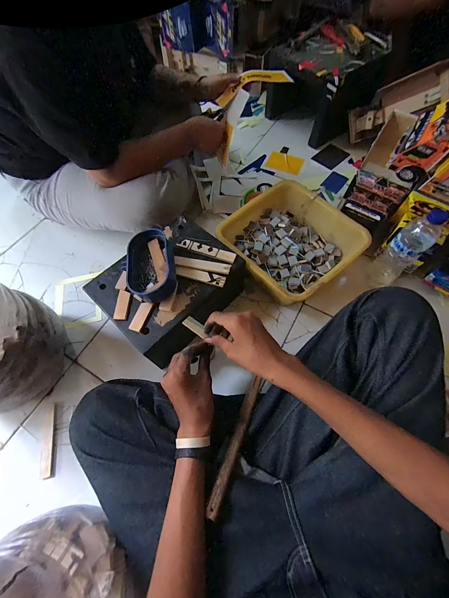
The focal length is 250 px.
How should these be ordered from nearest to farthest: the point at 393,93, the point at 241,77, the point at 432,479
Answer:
1. the point at 432,479
2. the point at 241,77
3. the point at 393,93

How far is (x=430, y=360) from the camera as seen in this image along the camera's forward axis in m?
0.35

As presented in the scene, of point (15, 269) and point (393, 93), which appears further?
point (393, 93)

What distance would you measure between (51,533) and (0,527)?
0.20 meters

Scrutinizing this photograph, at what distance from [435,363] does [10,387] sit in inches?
26.88

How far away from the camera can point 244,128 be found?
946 mm

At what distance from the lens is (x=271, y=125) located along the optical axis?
0.95 metres

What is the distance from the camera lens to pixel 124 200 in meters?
0.58

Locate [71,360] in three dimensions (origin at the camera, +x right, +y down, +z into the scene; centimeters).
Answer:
(-35.1, 14.2, 57.6)

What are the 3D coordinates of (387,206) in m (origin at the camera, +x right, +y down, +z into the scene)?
(0.392, -0.224, 0.604)

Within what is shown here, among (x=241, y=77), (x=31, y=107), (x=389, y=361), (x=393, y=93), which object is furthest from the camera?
(x=393, y=93)

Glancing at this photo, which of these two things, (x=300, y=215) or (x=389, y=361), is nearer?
(x=389, y=361)

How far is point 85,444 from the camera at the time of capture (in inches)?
15.33

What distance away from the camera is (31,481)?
18.97 inches

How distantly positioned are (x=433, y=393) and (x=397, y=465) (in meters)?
0.12

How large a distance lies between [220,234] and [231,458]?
0.44m

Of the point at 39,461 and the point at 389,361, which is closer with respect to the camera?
the point at 389,361

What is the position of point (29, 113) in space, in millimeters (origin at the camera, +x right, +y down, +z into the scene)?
(-359, -342, 461)

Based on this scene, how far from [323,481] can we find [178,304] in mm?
364

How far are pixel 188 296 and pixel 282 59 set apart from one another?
87.0 cm

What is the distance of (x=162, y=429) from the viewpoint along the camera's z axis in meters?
0.41

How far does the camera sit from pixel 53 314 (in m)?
0.53

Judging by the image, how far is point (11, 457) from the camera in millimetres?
497
